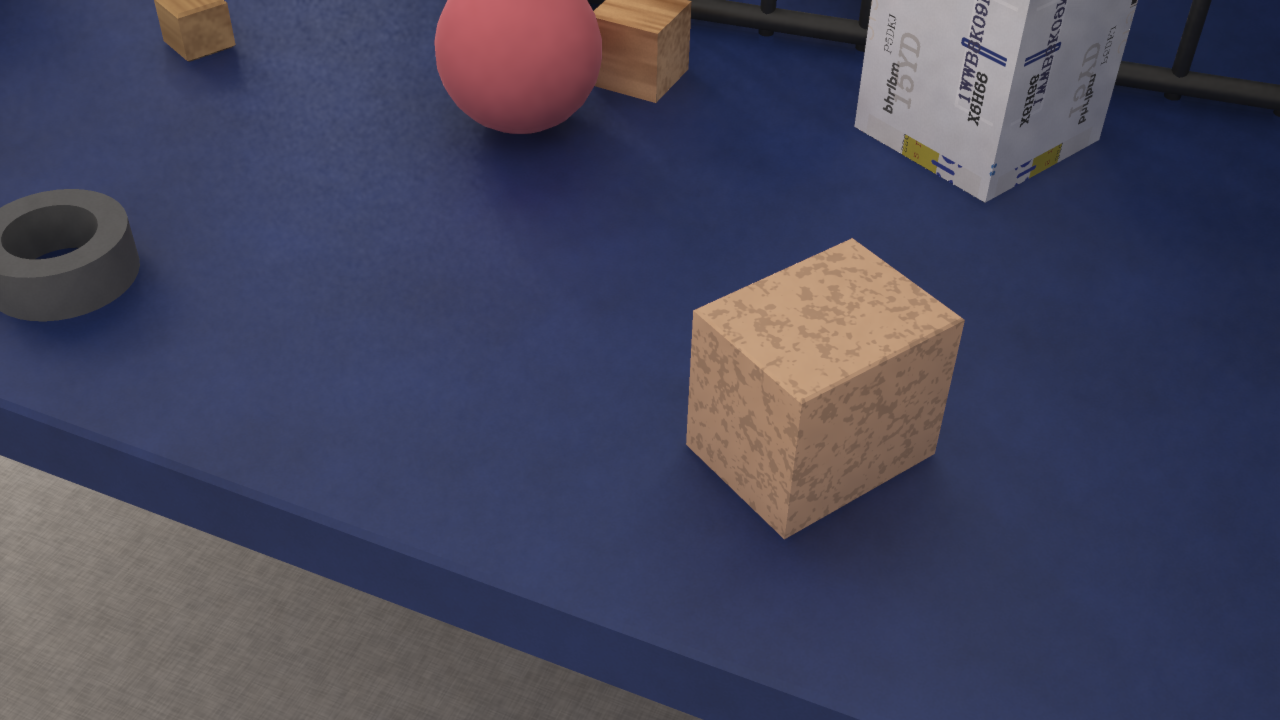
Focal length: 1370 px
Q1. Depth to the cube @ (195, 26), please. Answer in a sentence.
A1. The cube @ (195, 26) is at a depth of 594 millimeters.

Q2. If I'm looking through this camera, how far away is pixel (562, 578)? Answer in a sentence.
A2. Pixel (562, 578) appears at a camera distance of 388 millimeters.

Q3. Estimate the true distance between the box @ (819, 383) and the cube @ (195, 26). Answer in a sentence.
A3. In the real scene, the box @ (819, 383) and the cube @ (195, 26) are separated by 363 millimeters, point to point.

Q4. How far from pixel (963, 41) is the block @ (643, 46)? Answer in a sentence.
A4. distance from the block @ (643, 46) to pixel (963, 41) is roughly 134 millimeters

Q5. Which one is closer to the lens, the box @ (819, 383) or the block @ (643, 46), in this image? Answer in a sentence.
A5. Comparing the box @ (819, 383) with the block @ (643, 46), the nearer to the camera is the box.

